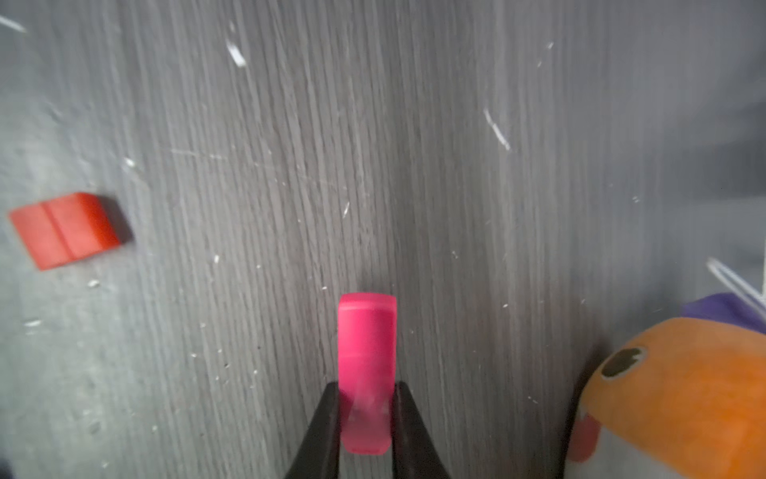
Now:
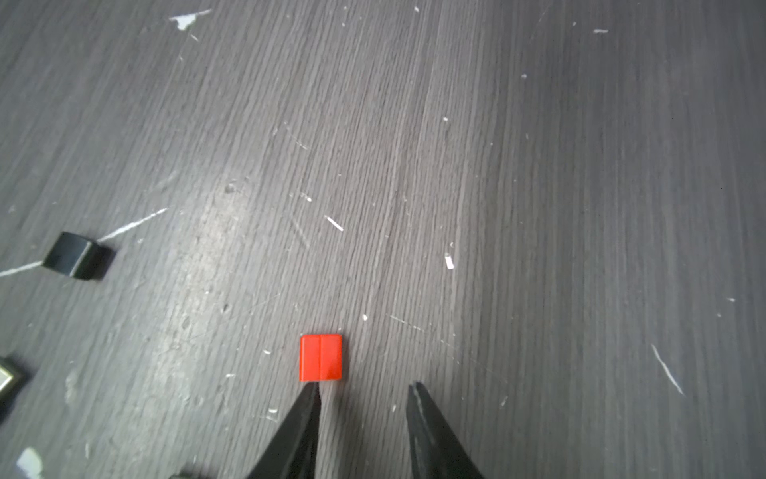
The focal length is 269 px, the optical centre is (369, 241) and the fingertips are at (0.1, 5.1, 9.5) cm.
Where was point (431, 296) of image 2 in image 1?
[223, 110]
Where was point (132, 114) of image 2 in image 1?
out of view
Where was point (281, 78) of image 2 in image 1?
out of view
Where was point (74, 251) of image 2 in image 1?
out of view
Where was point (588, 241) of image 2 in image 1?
out of view
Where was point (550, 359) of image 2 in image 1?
[389, 151]
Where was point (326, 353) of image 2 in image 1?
[69, 223]
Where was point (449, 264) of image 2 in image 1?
[236, 59]
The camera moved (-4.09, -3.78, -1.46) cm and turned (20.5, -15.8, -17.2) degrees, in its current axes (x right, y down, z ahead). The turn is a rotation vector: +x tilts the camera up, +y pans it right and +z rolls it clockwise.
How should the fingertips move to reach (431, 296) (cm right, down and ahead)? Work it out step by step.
Match in image 1: (223, 110)
Lens distortion: small, but non-square pixels can throw off triangulation
Depth: about 12.4 cm
Right of the camera = (x - centre x) * depth / focal length = (431 - 369) * 12.4 / 269 = 2.9 cm
Down from the camera = (y - centre y) * depth / focal length = (296 - 241) * 12.4 / 269 = 2.5 cm
From the fingertips = (right, down, depth) - fingertips = (2.9, 2.5, 12.4) - (0.1, 5.1, 9.5) = (2.8, -2.6, 2.9) cm
Between the fingers? no
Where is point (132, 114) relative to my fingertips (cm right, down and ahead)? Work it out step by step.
Match in image 1: out of view, so can't triangulate
Depth: about 12.7 cm
Right of the camera: about -11.2 cm
Down from the camera: about -5.6 cm
From the fingertips = (right, down, depth) - fingertips = (-11.2, -5.6, 12.7) - (0.1, 5.1, 9.5) = (-11.3, -10.7, 3.2) cm
Between the fingers? no
